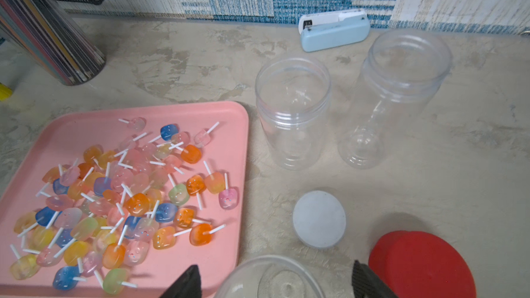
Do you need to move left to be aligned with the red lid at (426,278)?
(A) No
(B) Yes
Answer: A
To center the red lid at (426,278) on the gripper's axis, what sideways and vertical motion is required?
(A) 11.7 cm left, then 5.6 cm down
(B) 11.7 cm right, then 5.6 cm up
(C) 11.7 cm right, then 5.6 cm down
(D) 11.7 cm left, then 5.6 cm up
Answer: C
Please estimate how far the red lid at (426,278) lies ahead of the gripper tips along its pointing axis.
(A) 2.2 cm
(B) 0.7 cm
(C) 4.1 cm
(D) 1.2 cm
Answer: C
